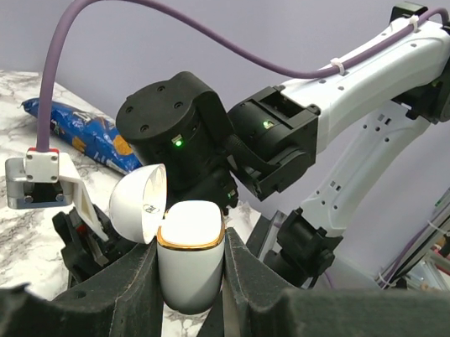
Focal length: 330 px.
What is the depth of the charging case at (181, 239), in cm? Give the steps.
True span ≈ 5.0 cm
Edges: (134, 171), (218, 292)
Span in the image = √((218 − 134)² + (292 − 171)²) = 147 px
Distance = focal length × true span ÷ span in the image = 330 × 5.0 ÷ 147 = 11.2 cm
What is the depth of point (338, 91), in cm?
28.6
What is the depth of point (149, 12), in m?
0.798
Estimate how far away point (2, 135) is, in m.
0.563
